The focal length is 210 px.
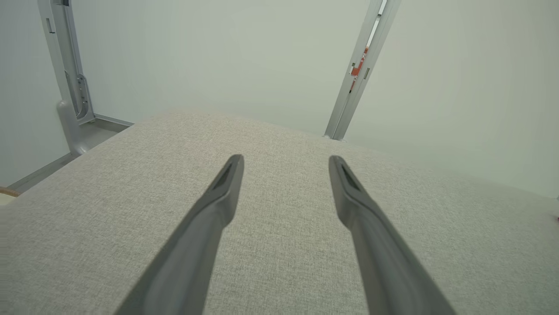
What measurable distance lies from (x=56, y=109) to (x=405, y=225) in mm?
899

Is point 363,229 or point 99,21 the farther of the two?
point 99,21

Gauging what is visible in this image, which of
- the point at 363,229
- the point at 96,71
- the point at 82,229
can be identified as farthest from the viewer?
the point at 96,71

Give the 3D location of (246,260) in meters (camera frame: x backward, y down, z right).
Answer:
(-0.201, 0.106, -0.032)

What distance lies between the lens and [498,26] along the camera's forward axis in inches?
22.45

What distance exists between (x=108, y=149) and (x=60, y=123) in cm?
51.3

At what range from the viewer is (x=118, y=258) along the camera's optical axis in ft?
0.591

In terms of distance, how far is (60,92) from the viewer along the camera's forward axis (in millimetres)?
587

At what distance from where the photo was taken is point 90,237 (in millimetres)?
189

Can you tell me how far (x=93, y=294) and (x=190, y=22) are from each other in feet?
2.461

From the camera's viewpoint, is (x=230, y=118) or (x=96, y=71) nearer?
(x=230, y=118)

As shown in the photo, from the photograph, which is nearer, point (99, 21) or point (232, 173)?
point (232, 173)

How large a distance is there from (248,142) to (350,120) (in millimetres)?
505

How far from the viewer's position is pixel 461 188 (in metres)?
0.401

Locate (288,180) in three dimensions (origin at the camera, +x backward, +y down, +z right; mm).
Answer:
(-308, 44, 13)

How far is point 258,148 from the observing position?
366 millimetres

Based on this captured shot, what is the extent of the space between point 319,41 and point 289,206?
573 millimetres

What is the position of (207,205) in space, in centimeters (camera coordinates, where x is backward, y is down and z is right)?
(-7.4, 1.9, -2.5)

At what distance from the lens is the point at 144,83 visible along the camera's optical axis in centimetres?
80.3

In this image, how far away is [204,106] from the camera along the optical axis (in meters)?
0.813

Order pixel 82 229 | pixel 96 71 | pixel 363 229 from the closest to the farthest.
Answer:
pixel 363 229 → pixel 82 229 → pixel 96 71

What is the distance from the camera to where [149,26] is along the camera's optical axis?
696mm

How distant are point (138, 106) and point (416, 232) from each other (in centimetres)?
99.5
